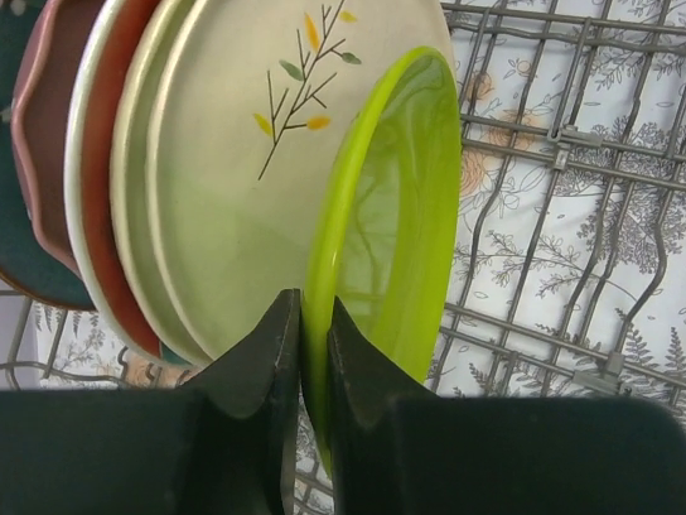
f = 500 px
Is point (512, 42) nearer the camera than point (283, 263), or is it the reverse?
point (283, 263)
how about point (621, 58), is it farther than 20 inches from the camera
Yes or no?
no
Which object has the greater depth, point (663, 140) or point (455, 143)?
point (663, 140)
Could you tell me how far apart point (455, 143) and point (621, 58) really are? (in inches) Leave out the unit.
5.7
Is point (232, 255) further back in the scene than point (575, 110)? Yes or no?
no
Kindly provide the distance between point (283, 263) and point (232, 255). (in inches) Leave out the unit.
1.2
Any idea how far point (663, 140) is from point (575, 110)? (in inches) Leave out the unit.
2.0
